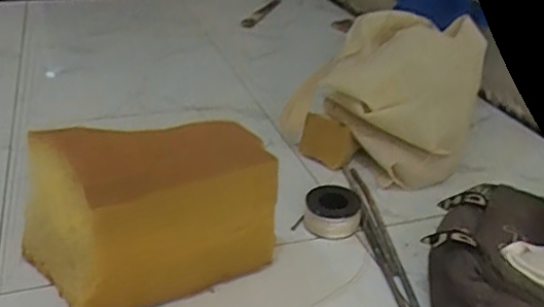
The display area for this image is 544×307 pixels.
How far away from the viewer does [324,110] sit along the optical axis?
1023mm

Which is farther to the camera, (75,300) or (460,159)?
(460,159)

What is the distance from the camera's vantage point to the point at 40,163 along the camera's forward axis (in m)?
0.751

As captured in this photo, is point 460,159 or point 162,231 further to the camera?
point 460,159

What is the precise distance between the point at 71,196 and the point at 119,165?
0.223 feet

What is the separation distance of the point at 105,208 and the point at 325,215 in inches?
13.31

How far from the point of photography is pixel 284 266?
31.62 inches

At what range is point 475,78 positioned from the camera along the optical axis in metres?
1.012

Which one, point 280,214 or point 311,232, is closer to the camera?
point 311,232

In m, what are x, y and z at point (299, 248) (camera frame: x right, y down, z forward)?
(0.039, 0.135, 0.835)

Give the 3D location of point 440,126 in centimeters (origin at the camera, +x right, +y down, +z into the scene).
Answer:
(27.1, -4.4, 94.7)

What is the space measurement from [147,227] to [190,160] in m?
0.090

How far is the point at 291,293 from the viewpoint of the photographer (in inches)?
29.36

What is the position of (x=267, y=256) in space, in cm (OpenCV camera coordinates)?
(-0.5, 13.7, 78.5)

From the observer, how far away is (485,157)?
105.0 cm

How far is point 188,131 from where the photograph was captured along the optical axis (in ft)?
2.435

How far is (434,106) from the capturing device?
3.111 feet

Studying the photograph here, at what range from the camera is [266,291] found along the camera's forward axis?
0.748 m

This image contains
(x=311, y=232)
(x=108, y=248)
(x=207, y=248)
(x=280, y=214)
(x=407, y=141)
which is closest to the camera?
(x=108, y=248)

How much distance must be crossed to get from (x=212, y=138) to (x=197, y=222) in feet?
0.330

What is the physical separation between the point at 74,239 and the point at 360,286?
0.359 metres

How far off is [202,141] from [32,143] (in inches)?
8.94

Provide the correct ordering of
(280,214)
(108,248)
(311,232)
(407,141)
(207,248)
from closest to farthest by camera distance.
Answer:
1. (108,248)
2. (207,248)
3. (311,232)
4. (407,141)
5. (280,214)
